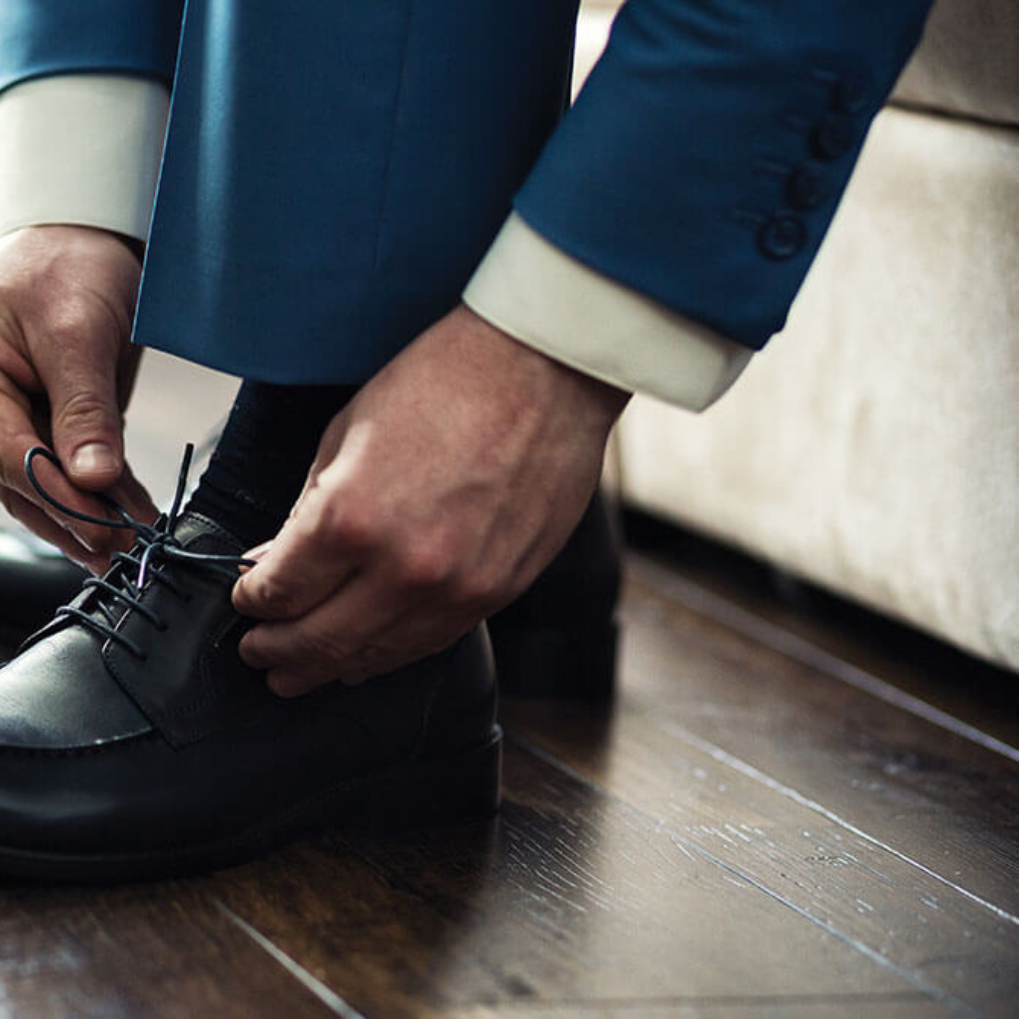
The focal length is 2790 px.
Prompt: I'd like the distance from the camera to the shoe sole seen at column 309, row 817.
Response: 1114mm

Prompt: From the camera, how far is the dark sock?
Response: 1123mm

Prompt: The white shirt cuff seen at column 599, row 324 and the shoe sole seen at column 309, row 817: distance?
Response: 240mm

Prompt: Quick one: depth of the black dress shoe seen at column 149, row 738?
Response: 1077mm

